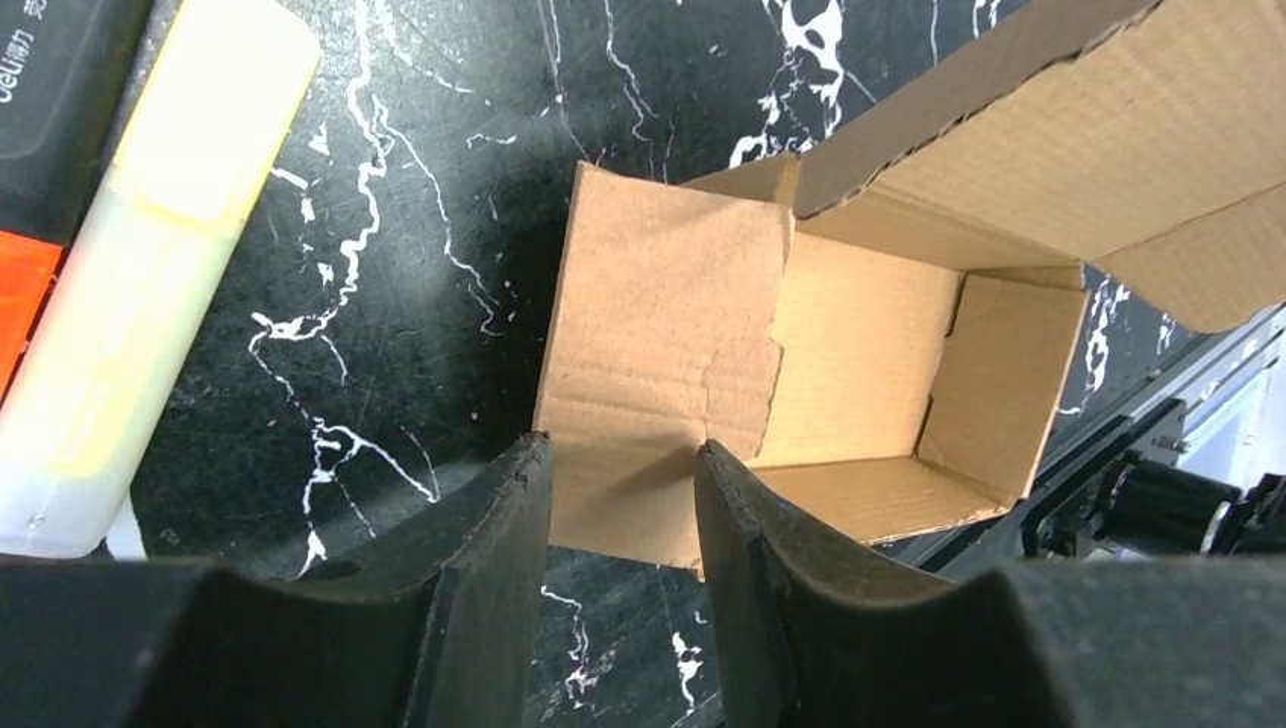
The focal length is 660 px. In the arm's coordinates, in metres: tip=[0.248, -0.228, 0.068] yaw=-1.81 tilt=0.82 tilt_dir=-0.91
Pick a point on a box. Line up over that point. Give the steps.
Box: pixel (819, 304)
Spot straight below the gripper: (620, 448)
Offset right in the picture ~ 0.115 m
Offset up in the picture ~ 0.017 m
Picture right, in the arm's axes = (cos(yaw), sin(yaw)) = (cos(-1.81), sin(-1.81)) = (-0.237, -0.972)
Picture up, in the arm's axes = (-sin(yaw), cos(yaw)) = (0.972, -0.237)
Move = offset right * picture right + offset up * picture up = 0.115 * (-0.237, -0.972) + 0.017 * (0.972, -0.237) = (-0.011, -0.116) m
New position = tip + move = (0.248, -0.228) + (-0.011, -0.116) = (0.237, -0.344) m
Length of the move = sqrt((-0.011)**2 + (-0.116)**2) = 0.117 m
Lined up before moving (within 0.02 m)? 0.117 >= 0.02, so no
